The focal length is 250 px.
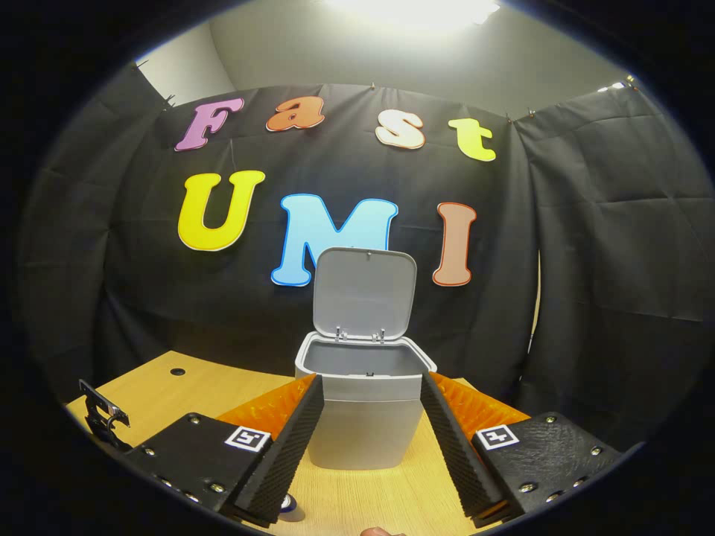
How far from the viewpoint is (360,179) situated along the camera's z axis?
2.171 ft

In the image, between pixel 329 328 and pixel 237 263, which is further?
pixel 237 263

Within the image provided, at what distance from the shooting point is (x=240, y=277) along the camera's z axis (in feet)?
2.06

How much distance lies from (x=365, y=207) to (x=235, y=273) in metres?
0.43

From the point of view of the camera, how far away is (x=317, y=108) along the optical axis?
67.6cm

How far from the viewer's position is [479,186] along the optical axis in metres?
0.69

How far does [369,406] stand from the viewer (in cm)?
25.2

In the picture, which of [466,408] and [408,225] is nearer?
[466,408]

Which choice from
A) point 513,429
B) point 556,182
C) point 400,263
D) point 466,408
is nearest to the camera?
point 513,429

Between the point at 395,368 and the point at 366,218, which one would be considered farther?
the point at 366,218

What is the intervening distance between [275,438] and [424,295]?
0.65 metres

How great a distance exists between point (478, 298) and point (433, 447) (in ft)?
1.79

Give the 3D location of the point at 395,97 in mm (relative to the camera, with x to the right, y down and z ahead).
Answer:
(134, -783, 711)

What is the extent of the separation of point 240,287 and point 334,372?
0.39 metres

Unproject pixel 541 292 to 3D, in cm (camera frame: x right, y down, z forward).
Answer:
(60.9, 8.7, 61.2)

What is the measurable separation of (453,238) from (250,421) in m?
0.71

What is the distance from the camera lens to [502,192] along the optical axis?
0.69 metres

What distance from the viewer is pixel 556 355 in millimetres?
508

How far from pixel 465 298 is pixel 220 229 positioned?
0.80m

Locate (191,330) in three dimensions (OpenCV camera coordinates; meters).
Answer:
(-0.554, 0.224, 0.619)

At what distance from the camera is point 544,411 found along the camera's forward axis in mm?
470

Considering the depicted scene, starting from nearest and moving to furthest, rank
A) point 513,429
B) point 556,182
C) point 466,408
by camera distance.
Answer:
point 513,429, point 466,408, point 556,182

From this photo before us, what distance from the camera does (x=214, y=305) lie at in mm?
625
